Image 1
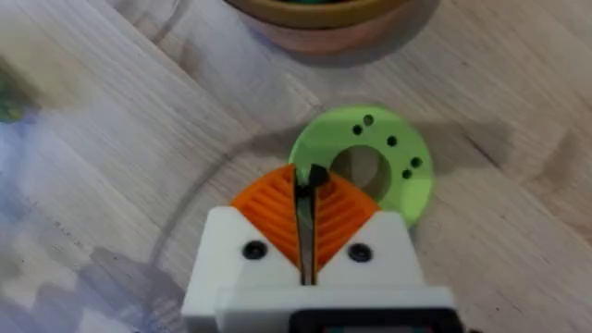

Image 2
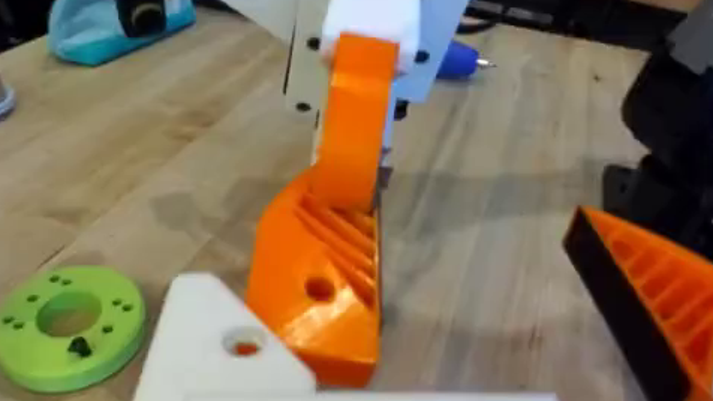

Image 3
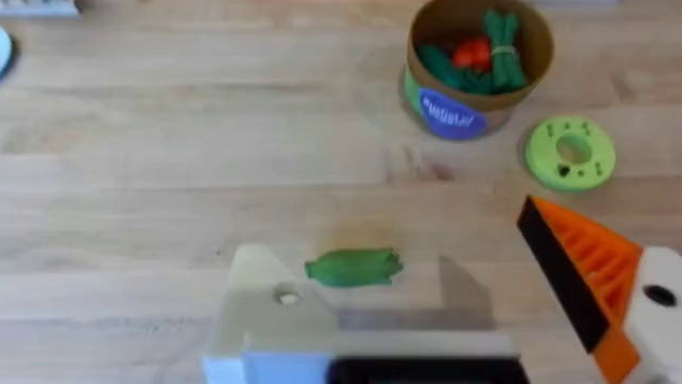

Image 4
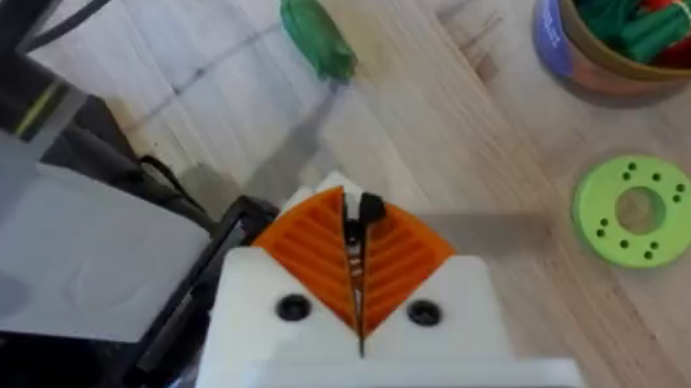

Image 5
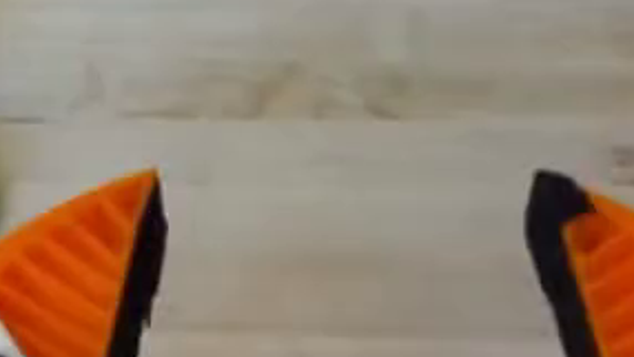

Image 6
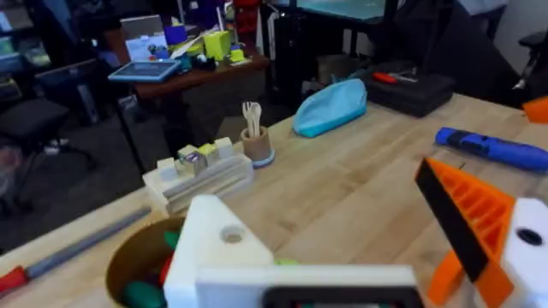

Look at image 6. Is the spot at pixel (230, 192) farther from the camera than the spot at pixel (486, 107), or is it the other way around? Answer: the spot at pixel (486, 107)
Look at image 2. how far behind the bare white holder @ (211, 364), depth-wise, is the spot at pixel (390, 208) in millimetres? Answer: 378 mm
